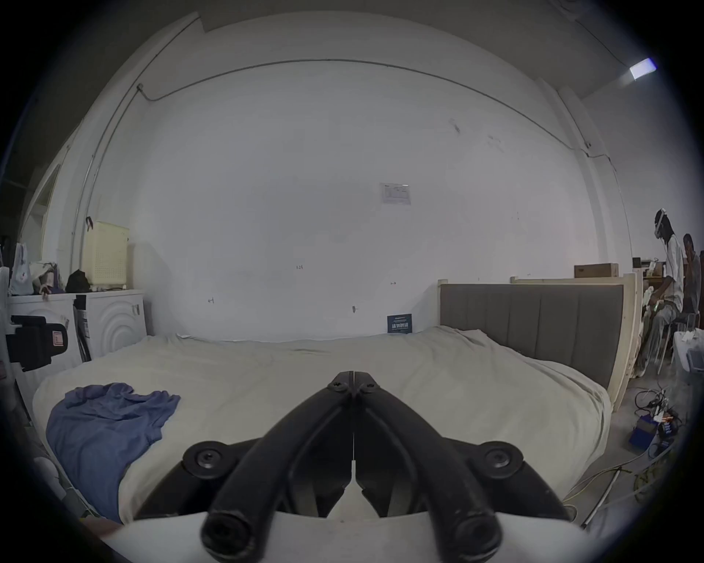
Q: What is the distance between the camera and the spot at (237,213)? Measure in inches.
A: It's roughly 49.3 inches from the lens.
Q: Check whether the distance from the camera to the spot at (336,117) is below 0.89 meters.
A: No
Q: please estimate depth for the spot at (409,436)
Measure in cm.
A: I'd say 5.3 centimeters.
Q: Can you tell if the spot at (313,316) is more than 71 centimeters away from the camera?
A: Yes
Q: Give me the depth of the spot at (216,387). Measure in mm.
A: It's about 551 millimeters away.
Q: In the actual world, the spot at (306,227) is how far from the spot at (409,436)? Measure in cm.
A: ~136.0 centimeters
